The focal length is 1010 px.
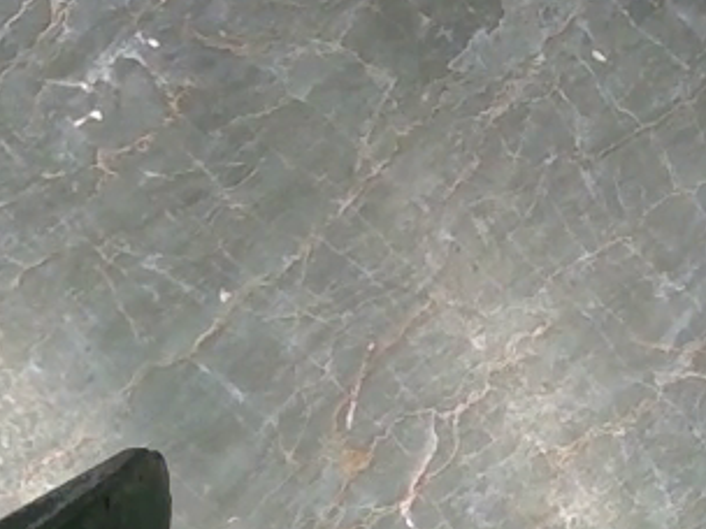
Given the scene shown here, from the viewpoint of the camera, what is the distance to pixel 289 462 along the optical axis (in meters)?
0.371

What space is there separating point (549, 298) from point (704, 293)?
68mm

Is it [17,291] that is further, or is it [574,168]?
[574,168]

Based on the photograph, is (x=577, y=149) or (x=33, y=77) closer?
(x=33, y=77)

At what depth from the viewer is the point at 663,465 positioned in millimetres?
397

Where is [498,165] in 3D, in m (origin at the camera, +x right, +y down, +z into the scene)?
(0.056, -0.037, 0.381)

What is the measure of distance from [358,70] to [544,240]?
9.5 centimetres

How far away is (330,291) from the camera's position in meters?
0.372

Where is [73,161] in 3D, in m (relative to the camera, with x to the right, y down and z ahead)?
(-0.093, -0.034, 0.356)

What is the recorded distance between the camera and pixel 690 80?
0.394m

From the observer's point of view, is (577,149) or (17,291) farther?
(577,149)

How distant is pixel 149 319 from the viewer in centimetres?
36.2

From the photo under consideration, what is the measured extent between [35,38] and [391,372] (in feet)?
0.548

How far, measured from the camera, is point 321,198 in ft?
1.214

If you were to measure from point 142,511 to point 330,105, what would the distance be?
0.820 ft

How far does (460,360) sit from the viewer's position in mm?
381

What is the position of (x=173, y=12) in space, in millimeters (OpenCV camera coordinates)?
(-60, -85, 360)

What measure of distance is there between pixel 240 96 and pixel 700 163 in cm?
18.2

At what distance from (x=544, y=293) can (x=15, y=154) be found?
0.195 metres

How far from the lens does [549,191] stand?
0.385m

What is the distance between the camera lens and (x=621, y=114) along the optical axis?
1.276 ft
